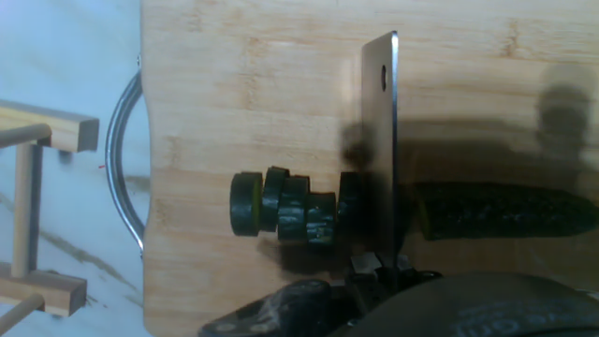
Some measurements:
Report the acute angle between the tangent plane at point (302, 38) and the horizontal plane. approximately 1 degree
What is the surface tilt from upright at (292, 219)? approximately 87 degrees
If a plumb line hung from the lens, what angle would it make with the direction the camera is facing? approximately 13 degrees
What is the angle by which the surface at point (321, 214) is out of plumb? approximately 76 degrees
